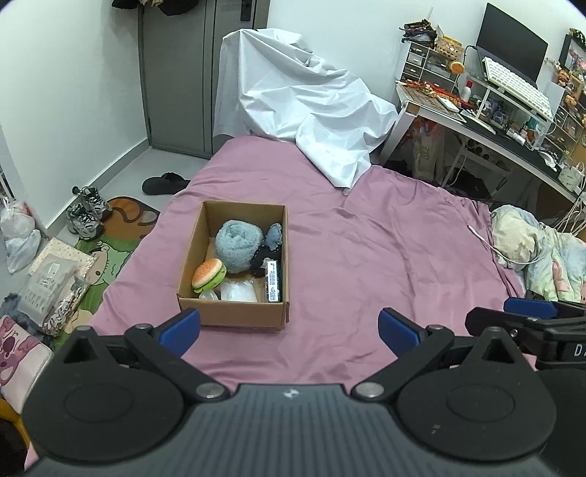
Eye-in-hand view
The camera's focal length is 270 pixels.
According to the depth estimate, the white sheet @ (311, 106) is 868 mm from the camera.
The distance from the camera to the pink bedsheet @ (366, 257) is 536 mm.
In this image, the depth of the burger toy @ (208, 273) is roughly 393 mm.
